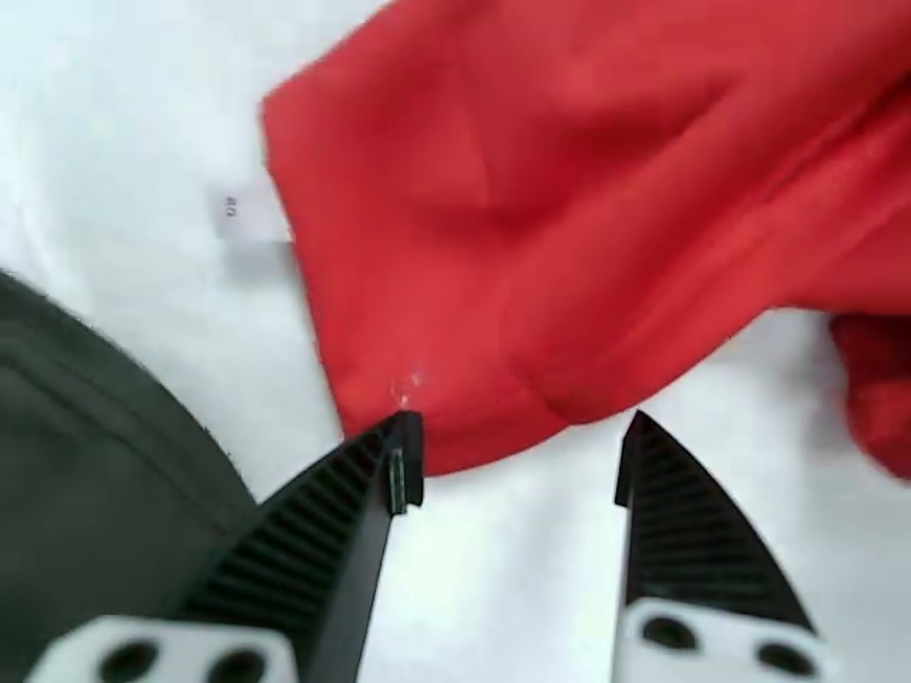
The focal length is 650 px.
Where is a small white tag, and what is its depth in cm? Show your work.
Location: (248, 209)
Edge pixels: (218, 228), (281, 205)
Span in pixels = √((281 - 218)² + (228 - 205)²) = 67 px
Physical span ≈ 1.6 cm
Depth = focal length × physical span / span in pixels = 650 × 1.6 / 67 = 15.5 cm
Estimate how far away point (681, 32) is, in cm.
12.7
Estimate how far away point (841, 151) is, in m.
0.127
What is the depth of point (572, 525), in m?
0.154
